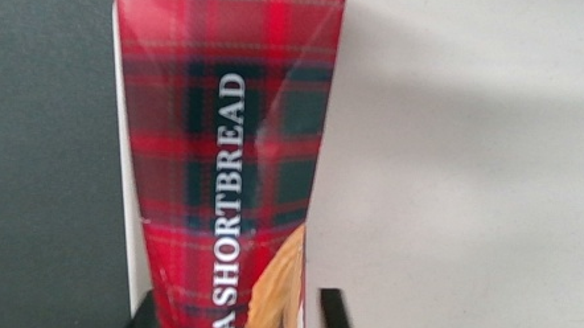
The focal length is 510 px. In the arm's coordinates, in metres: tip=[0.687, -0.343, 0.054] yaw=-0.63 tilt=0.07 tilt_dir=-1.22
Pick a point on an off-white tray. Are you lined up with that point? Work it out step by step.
Off-white tray: pixel (511, 151)
Going straight down, the gripper lands at: (240, 255)
Gap right in the picture ≈ 0.109 m
Gap up in the picture ≈ 0.040 m
Picture right, in the arm's axes = (cos(yaw), sin(yaw)) = (cos(-0.63), sin(-0.63)) = (0.808, -0.589)
Picture up, in the arm's axes = (-sin(yaw), cos(yaw)) = (0.589, 0.808)
Move = gap right × picture right + gap up × picture up = 0.109 × (0.808, -0.589) + 0.040 × (0.589, 0.808) = (0.112, -0.032) m
Target = tip + move = (0.687, -0.343) + (0.112, -0.032) = (0.799, -0.375) m
Length of the move = √(0.112² + (-0.032)²) = 0.116 m
Lined up (within 0.02 m)? 0.116 ≥ 0.02, so no
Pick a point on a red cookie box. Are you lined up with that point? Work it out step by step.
Red cookie box: pixel (227, 151)
Going straight down, the gripper lands at: (240, 255)
Gap right in the picture ≈ 0.001 m
Gap up in the picture ≈ 0.067 m
Picture right, in the arm's axes = (cos(yaw), sin(yaw)) = (cos(-0.63), sin(-0.63)) = (0.808, -0.589)
Picture up, in the arm's axes = (-sin(yaw), cos(yaw)) = (0.589, 0.808)
Move = gap right × picture right + gap up × picture up = 0.001 × (0.808, -0.589) + 0.067 × (0.589, 0.808) = (0.040, 0.054) m
Target = tip + move = (0.687, -0.343) + (0.040, 0.054) = (0.727, -0.289) m
Length of the move = √(0.040² + 0.054²) = 0.067 m
Lined up (within 0.02 m)? 0.067 ≥ 0.02, so no
